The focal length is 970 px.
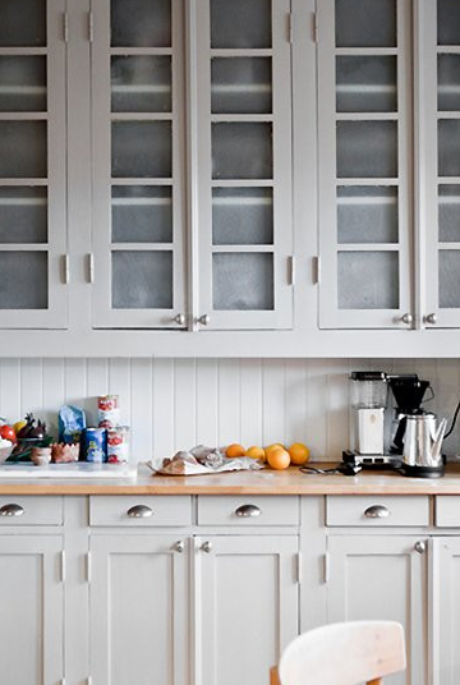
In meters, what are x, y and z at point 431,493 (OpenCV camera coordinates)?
(0.64, 0.48, 3.13)

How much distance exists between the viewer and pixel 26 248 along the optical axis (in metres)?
3.27

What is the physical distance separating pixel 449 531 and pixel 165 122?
1.65 m

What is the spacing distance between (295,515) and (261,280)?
799mm

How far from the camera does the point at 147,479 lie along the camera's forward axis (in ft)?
10.5

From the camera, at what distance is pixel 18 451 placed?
135 inches

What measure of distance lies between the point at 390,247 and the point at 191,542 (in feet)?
3.92

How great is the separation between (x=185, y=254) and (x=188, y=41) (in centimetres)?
72

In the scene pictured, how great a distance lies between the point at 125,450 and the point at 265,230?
918 millimetres

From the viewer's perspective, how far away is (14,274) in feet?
10.8

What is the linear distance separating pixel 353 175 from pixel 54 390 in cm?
133

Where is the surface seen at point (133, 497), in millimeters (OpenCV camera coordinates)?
(-312, 502, 3122)

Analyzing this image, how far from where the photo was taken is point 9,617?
310 centimetres

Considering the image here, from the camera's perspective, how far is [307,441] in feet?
11.8

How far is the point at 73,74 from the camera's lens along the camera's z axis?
10.7 ft

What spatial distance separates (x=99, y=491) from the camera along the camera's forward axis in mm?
3075

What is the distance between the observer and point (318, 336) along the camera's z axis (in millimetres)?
3303

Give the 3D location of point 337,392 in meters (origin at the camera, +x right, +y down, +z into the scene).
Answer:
(0.40, 0.19, 3.61)
